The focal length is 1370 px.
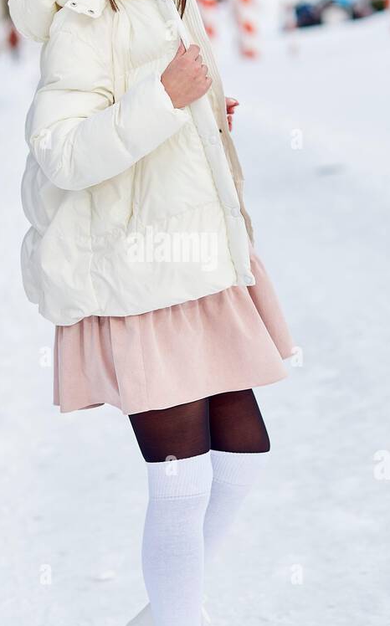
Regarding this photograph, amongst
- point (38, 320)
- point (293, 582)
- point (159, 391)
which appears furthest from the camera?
point (38, 320)

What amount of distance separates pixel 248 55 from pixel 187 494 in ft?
74.7

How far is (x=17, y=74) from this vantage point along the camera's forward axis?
35632mm

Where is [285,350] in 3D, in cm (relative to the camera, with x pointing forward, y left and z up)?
(245, -16, -7)

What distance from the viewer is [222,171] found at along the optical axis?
228cm

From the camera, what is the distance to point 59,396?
2.38m

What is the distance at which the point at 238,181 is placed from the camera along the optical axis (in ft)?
7.88

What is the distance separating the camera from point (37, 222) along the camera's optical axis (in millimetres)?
2341

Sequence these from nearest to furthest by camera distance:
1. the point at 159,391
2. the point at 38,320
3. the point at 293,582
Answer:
the point at 159,391, the point at 293,582, the point at 38,320

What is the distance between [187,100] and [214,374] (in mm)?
462

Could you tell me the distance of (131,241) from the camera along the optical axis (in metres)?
2.26

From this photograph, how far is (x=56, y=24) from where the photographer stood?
7.34 feet

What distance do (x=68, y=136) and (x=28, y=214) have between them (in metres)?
0.20

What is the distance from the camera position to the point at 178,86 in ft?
7.12

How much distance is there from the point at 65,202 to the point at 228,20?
37.8m

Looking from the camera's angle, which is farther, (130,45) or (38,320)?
(38,320)

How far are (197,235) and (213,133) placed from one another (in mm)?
172

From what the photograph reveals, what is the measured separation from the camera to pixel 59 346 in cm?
238

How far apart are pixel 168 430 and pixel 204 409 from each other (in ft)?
0.24

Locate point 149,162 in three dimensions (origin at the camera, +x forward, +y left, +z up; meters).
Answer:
(2.28, 0.08, 0.25)

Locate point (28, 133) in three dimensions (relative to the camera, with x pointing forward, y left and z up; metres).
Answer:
(2.29, 0.28, 0.30)

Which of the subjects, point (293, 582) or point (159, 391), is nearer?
point (159, 391)
